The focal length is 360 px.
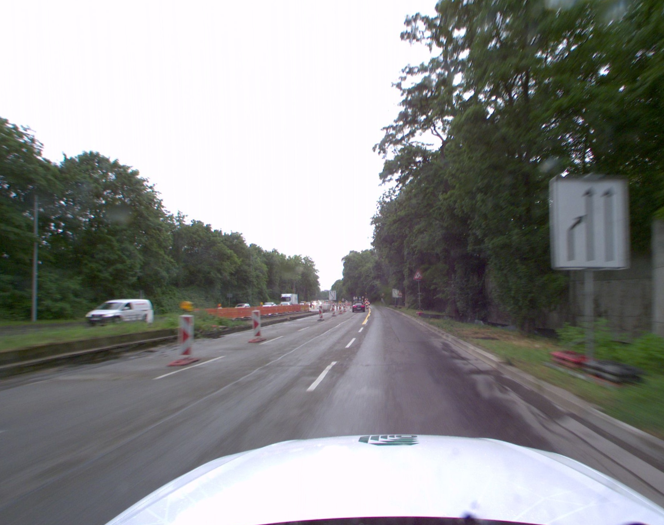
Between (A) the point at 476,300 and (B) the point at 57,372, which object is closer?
(B) the point at 57,372

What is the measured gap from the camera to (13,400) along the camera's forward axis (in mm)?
6651

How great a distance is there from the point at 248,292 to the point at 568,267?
2555 inches

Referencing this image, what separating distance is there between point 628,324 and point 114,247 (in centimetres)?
4103

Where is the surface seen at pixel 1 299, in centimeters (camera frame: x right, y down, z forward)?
(-2343, 288, 2955)

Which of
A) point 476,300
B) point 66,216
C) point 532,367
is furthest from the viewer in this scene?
point 66,216

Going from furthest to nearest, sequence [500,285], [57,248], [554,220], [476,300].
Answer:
[57,248], [476,300], [500,285], [554,220]

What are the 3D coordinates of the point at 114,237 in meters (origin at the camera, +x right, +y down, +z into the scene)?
(-20.38, -2.08, 38.35)

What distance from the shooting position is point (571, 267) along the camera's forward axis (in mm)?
5648

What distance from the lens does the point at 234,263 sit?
6406 centimetres

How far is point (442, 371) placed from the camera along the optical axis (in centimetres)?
715

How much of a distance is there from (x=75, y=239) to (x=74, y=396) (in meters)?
40.1

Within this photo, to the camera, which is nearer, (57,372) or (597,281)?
(57,372)

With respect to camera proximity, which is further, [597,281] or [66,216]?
[66,216]

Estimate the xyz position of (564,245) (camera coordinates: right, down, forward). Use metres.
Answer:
(4.06, -0.30, 5.75)

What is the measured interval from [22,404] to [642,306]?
1819cm

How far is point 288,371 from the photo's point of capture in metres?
7.98

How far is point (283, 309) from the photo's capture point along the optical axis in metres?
49.6

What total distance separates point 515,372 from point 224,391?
552cm

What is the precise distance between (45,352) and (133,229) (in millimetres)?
33197

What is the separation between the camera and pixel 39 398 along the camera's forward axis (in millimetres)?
6616

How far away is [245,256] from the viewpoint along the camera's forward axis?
7231 cm

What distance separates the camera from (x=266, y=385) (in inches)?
265
